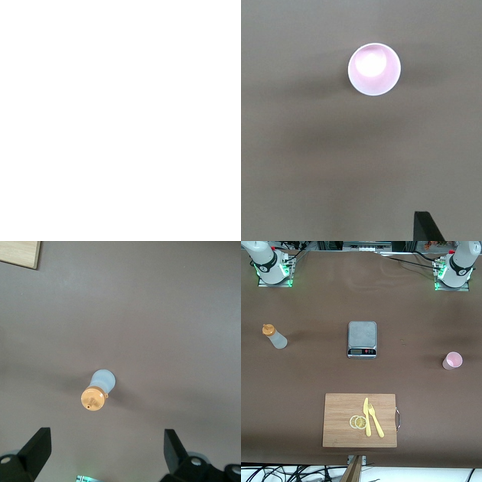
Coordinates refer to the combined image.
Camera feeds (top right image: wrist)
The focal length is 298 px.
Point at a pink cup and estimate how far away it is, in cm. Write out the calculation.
Location: (373, 70)
Edges: (355, 88), (393, 50)
Span in the image = sqrt((393 - 355)**2 + (88 - 50)**2) = 54 px
Actual span ~ 8.8 cm
Depth = focal length * actual span / span in the image = 298 * 8.8 / 54 = 48.6 cm
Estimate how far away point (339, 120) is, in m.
0.539
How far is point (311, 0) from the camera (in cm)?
47.7
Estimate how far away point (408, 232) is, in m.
0.615
